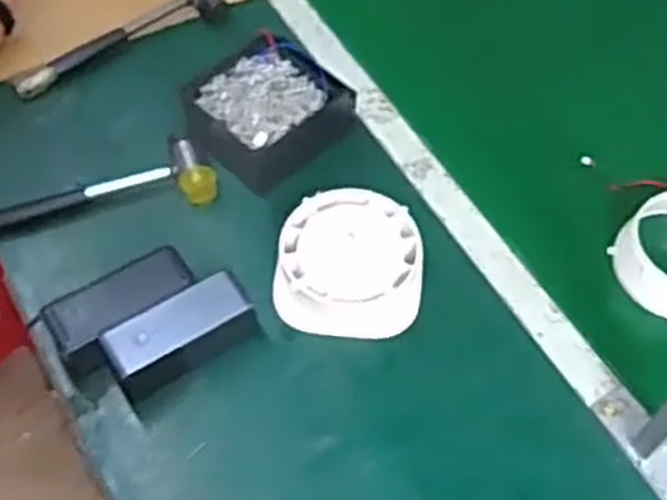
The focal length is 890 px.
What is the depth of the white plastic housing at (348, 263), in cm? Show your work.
Endpoints: (275, 266), (424, 266)
Physical size ~ 14.1 cm
Apparent size = 424 - 275 = 149 px
Distance from the camera = focal length * physical size / apparent size = 890 * 14.1 / 149 = 84.2 cm
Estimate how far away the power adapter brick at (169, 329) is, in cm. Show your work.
Endpoints: (112, 371), (246, 297)
Physical size ~ 13.6 cm
Apparent size = sqrt((246 - 112)**2 + (371 - 297)**2) = 153 px
Distance from the camera = focal length * physical size / apparent size = 890 * 13.6 / 153 = 79.1 cm
